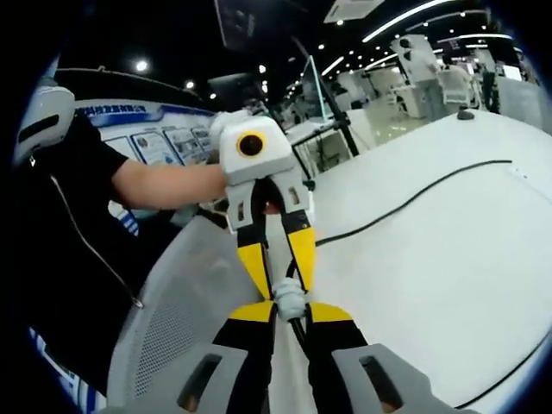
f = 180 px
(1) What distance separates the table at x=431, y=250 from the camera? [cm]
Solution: 18.6 cm
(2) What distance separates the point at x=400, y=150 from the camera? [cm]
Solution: 45.9 cm
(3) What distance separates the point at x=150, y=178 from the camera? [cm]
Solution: 27.1 cm
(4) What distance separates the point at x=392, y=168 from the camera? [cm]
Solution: 40.5 cm
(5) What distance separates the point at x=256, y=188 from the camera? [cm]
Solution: 18.2 cm
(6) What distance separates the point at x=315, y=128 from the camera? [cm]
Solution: 55.3 cm
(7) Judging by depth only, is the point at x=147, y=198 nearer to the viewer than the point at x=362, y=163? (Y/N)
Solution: Y
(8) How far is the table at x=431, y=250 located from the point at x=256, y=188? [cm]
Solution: 24.4 cm
